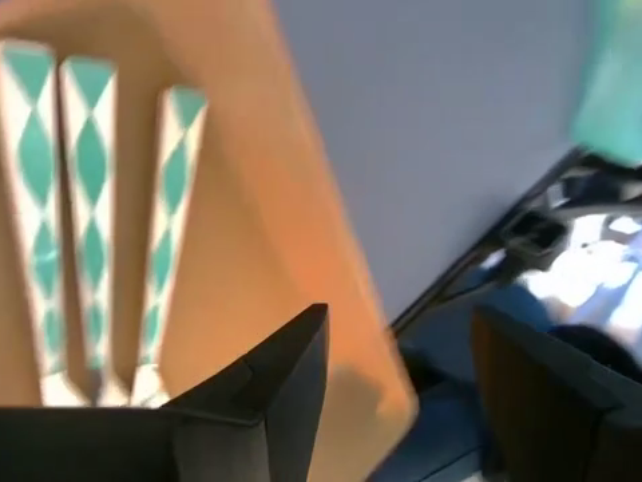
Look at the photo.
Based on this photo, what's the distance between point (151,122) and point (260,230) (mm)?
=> 76 mm.
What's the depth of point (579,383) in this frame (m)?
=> 0.063 m.
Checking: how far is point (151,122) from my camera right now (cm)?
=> 18.0 cm.
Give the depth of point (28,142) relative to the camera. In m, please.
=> 0.151 m.
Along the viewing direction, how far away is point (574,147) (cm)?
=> 41.2 cm.
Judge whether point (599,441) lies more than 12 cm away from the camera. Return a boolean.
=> False
